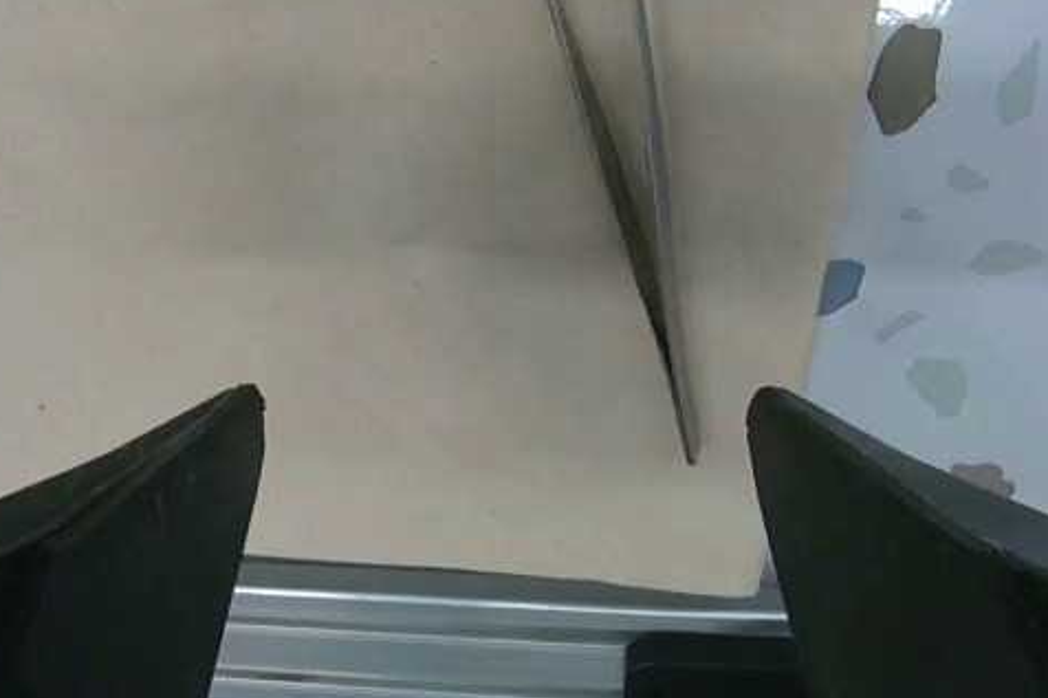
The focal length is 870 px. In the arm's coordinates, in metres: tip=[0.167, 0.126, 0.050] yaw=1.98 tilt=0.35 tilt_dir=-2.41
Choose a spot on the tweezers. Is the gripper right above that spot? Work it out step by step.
Tweezers: at (650, 254)
Where the gripper would land: (530, 286)
Error right in the image ≈ 0.025 m
Error up in the image ≈ 0.009 m
Image right, in the arm's axes = (cos(yaw), sin(yaw)) = (cos(1.98), sin(1.98)) = (-0.398, 0.917)
Image up, in the arm's axes = (-sin(yaw), cos(yaw)) = (-0.917, -0.398)
Move = error right × image right + error up × image up = 0.025 × (-0.398, 0.917) + 0.009 × (-0.917, -0.398) = (-0.018, 0.019) m
Goal = tip + move = (0.167, 0.126) + (-0.018, 0.019) = (0.149, 0.145) m
Distance to move = √((-0.018)² + 0.019²) = 0.026 m
Lined up (within 0.02 m)? 0.026 ≥ 0.02, so no
